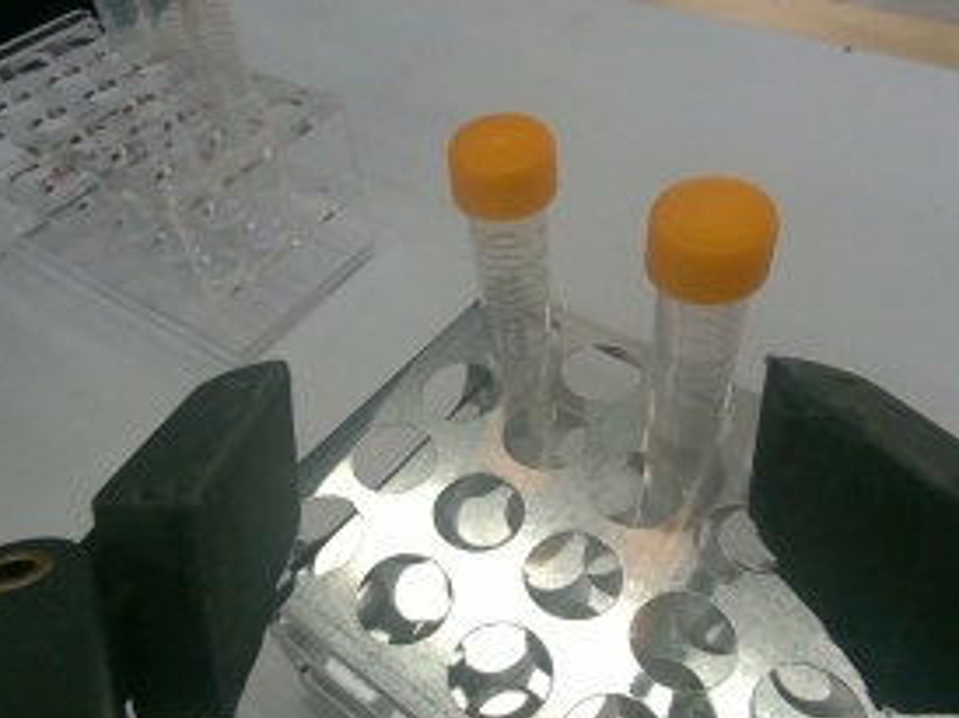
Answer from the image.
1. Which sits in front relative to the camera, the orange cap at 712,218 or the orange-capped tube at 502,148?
The orange cap is closer.
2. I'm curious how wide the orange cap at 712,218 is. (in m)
0.020 m wide.
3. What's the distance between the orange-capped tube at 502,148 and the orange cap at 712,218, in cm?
My estimate is 4.3 cm.
